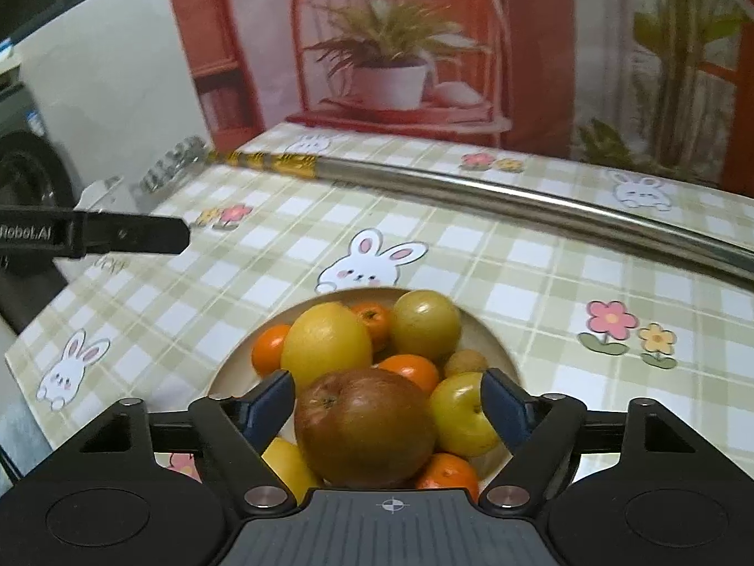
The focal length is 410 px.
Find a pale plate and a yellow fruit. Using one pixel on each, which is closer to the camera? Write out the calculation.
Pale plate: at (236, 375), depth: about 27.2 cm
Yellow fruit: at (328, 338), depth: about 22.5 cm
Depths: 22.5 < 27.2
Closer to the camera: yellow fruit
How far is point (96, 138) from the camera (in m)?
1.186
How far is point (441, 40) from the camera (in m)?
0.625
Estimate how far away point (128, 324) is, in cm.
37.2
